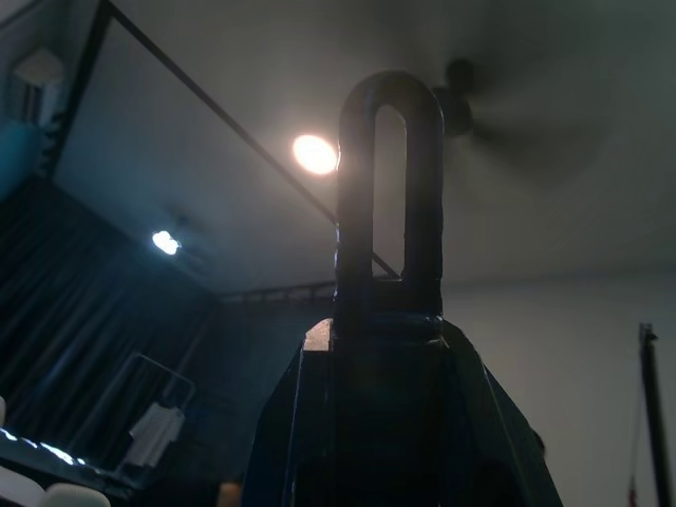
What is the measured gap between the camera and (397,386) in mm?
79

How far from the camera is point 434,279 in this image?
0.088m

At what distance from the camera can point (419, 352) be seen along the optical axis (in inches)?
3.22

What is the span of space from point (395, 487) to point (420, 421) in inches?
0.54

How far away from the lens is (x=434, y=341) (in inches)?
3.30

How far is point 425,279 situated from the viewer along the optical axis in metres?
0.087

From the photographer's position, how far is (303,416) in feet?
0.238

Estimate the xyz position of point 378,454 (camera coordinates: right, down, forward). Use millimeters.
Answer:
(8, 39, 81)

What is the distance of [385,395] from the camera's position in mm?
80

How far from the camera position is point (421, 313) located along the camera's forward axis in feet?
0.279

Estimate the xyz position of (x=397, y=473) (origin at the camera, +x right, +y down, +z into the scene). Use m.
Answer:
(0.011, 0.042, 0.080)

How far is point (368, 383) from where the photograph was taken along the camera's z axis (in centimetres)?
8.0

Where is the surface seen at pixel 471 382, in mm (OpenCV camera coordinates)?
(23, 23, 75)

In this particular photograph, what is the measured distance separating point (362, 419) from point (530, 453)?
1.14 inches
